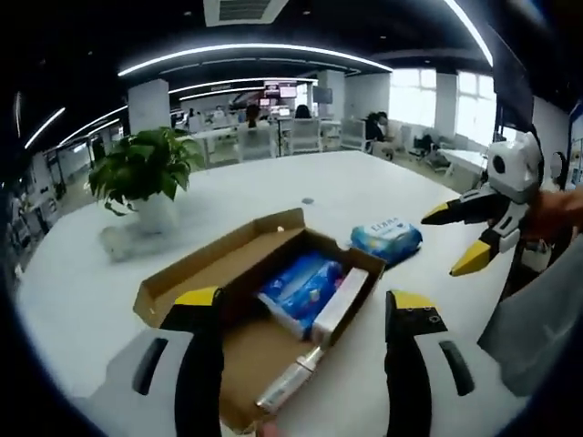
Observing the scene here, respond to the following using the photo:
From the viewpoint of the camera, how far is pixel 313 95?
335.2cm

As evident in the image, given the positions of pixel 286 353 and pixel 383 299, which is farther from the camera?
pixel 383 299

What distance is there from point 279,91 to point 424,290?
3.657 m

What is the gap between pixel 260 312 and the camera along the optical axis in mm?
280

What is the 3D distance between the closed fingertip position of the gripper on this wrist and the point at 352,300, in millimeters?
153

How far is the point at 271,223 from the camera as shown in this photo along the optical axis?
1.366 feet

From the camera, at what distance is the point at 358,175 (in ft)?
2.756

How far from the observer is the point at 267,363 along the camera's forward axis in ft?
0.666

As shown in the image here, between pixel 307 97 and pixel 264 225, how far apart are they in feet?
21.810

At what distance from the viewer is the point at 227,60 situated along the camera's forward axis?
371.3 centimetres

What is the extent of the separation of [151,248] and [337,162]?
940 mm

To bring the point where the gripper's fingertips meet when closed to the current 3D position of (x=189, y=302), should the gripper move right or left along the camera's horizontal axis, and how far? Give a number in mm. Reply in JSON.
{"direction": "left", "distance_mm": 56}

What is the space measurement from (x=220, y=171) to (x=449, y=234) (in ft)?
3.309

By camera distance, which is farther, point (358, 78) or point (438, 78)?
point (358, 78)

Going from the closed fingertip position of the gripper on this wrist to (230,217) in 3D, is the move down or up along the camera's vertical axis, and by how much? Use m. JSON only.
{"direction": "up", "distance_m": 0.033}

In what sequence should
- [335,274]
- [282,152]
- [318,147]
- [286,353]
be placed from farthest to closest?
1. [282,152]
2. [318,147]
3. [335,274]
4. [286,353]

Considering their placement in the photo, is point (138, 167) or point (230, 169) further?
point (230, 169)

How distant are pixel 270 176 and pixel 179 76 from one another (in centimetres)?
596.2

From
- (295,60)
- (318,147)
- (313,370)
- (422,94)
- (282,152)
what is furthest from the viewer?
(295,60)

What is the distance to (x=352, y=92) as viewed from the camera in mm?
5834

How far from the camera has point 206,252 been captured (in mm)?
355

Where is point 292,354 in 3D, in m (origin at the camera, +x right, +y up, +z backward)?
(-0.010, -0.201, -0.217)

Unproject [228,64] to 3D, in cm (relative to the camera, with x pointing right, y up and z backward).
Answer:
(-202.8, 416.5, -401.5)

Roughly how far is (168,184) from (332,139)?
4079 mm

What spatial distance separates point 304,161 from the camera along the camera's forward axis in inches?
40.42

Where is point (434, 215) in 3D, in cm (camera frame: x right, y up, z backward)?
(18.9, -0.6, -22.5)

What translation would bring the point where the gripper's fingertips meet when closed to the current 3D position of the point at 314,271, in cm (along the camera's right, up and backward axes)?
(2.5, -4.2, -16.2)
